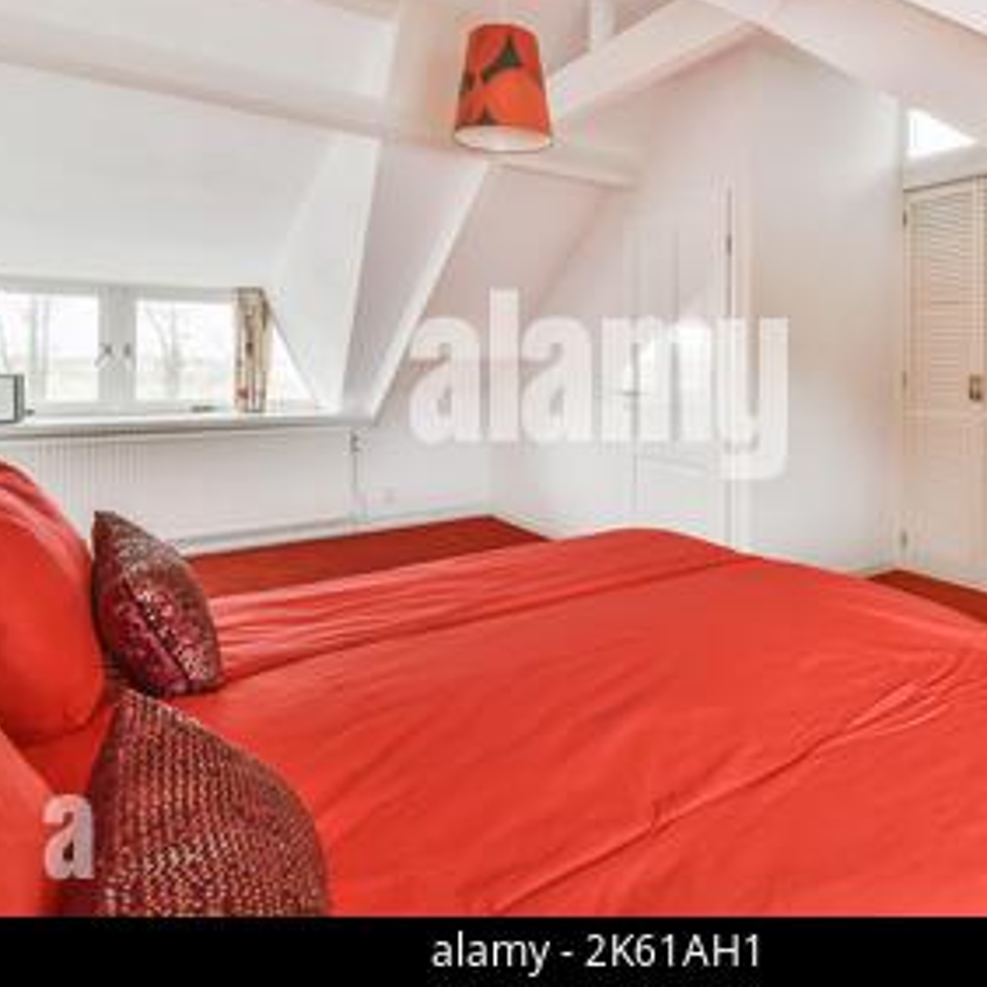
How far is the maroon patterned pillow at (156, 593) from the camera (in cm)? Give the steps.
Edges: (114, 512), (160, 698)
Real size ≈ 32.8 cm
Size in the image = √((160 − 114)² + (698 − 512)²) = 192 px
Focal length ≈ 790 px
Distance from the camera = focal length × real size ÷ size in the image = 790 × 32.8 ÷ 192 = 135.0 cm
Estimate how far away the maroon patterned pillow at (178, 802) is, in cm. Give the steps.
Edges: (60, 892), (328, 891)
Real size ≈ 24.8 cm
Size in the image = √((328 − 60)² + (892 − 891)²) = 268 px
Distance from the camera = focal length × real size ÷ size in the image = 790 × 24.8 ÷ 268 = 73.1 cm
